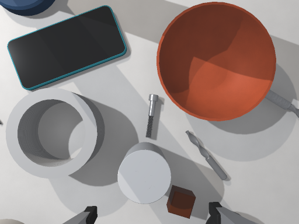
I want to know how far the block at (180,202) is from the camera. 273 mm.
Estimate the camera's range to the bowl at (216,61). 302 mm.
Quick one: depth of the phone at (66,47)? 294 mm.
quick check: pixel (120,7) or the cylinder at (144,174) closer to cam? The cylinder at (144,174).
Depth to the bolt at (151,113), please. 292 mm.
